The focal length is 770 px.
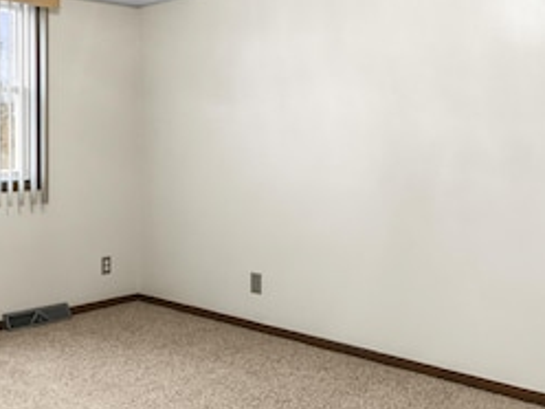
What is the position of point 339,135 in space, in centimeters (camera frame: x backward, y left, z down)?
(-435, -35, -38)

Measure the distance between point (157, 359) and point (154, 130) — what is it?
6.05 feet

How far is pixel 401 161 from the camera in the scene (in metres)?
4.12

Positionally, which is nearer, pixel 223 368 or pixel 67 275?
pixel 223 368

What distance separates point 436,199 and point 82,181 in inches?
91.4

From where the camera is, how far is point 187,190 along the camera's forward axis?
16.9 ft

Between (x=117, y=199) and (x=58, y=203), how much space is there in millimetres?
499

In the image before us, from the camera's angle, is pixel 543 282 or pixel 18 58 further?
pixel 18 58

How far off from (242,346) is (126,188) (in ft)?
5.09

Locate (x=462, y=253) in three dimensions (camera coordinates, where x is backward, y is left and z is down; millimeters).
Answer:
(-3936, -902, 245)

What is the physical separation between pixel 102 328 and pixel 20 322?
0.51 m

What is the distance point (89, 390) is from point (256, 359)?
1002mm

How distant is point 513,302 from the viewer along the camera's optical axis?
379cm

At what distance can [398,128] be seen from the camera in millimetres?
4121

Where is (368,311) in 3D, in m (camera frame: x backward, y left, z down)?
(-4.29, -0.50, 0.58)

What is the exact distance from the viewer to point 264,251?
187 inches

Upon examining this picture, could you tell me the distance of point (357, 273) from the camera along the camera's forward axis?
14.2 feet

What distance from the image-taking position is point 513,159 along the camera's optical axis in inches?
148

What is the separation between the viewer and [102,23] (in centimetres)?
514

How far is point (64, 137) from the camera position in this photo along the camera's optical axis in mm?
4928
